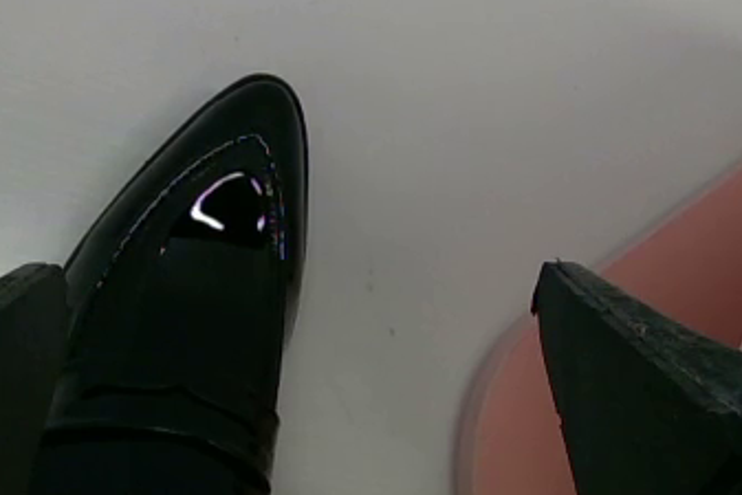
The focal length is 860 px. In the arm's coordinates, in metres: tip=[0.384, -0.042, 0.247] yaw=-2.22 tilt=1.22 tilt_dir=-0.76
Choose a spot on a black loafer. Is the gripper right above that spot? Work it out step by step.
Black loafer: pixel (148, 489)
Going straight down, the gripper lands at: (183, 367)
Offset right in the picture ≈ -0.010 m
Offset up in the picture ≈ -0.039 m
Picture right, in the arm's axes = (cos(yaw), sin(yaw)) = (cos(-2.22), sin(-2.22)) = (-0.605, -0.797)
Picture up, in the arm's axes = (-sin(yaw), cos(yaw)) = (0.797, -0.605)
Move = offset right * picture right + offset up * picture up = -0.010 * (-0.605, -0.797) + (-0.039) * (0.797, -0.605) = (-0.025, 0.032) m
Goal = tip + move = (0.384, -0.042) + (-0.025, 0.032) = (0.359, -0.010) m
Distance to move = sqrt((-0.025)^2 + 0.032^2) = 0.041 m
Lined up (within 0.02 m)? 0.041 >= 0.02, so no
